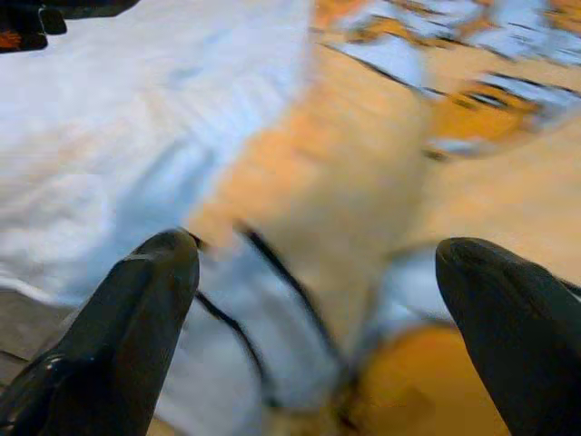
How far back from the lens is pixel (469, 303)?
8.7 cm
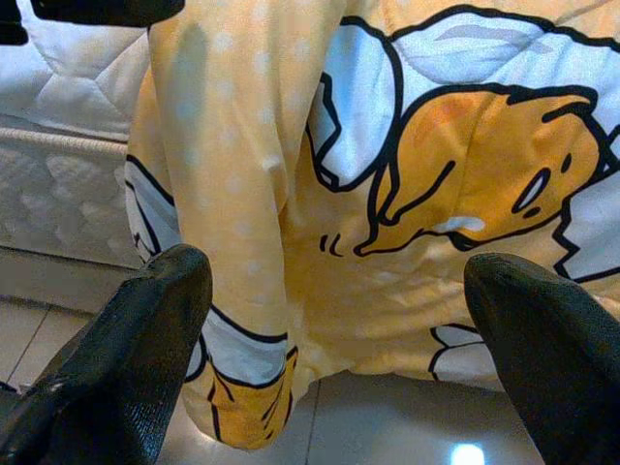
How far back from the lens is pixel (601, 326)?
6.4 cm
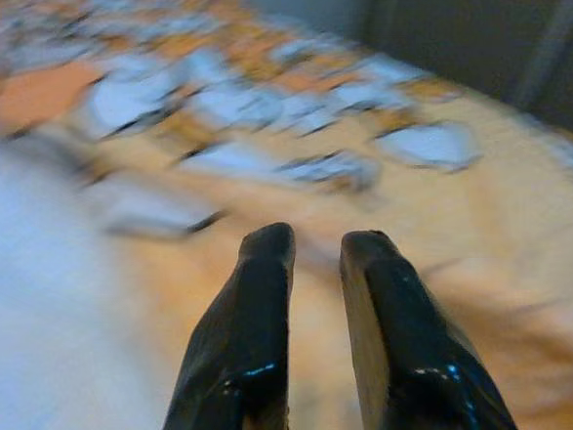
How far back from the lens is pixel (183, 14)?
85.9 cm
